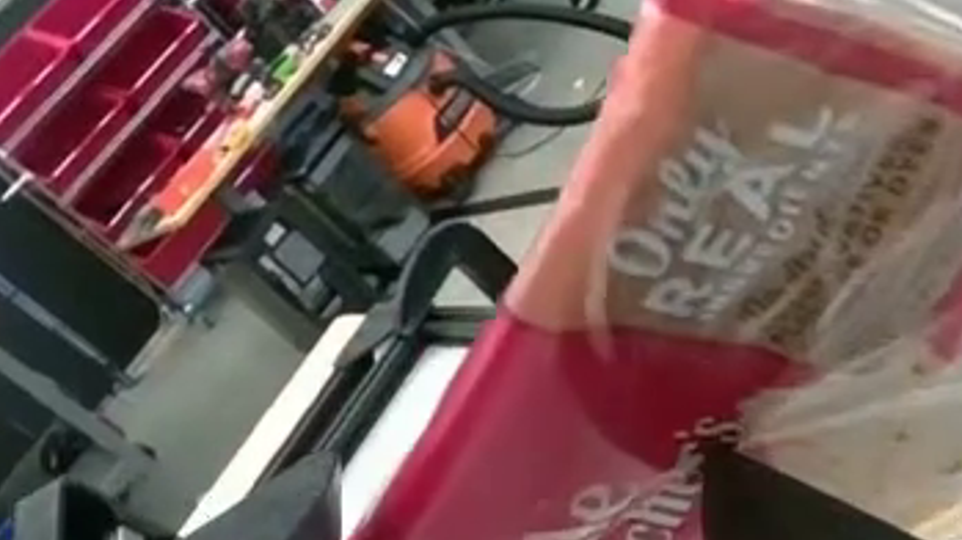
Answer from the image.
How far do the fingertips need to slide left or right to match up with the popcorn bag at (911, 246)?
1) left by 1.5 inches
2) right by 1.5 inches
2)
